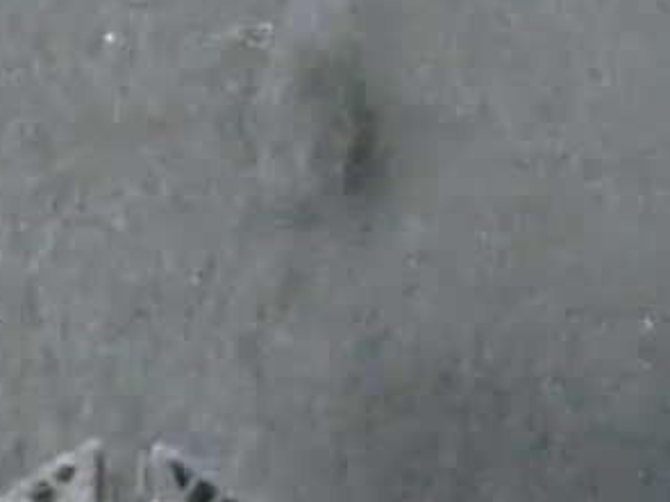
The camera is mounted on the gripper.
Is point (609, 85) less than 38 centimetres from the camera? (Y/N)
Y

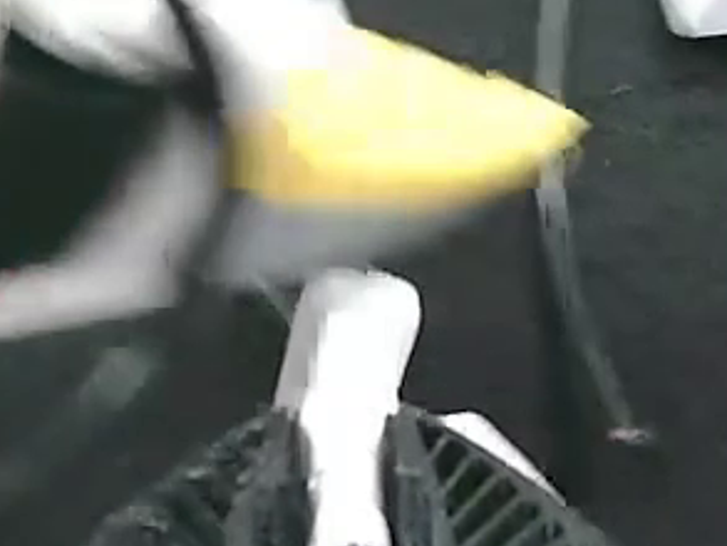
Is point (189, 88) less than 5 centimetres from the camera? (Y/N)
N

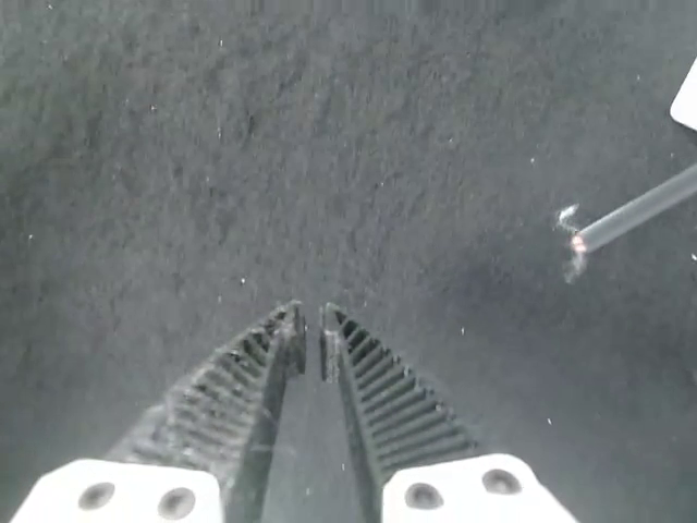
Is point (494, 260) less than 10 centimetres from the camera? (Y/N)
N

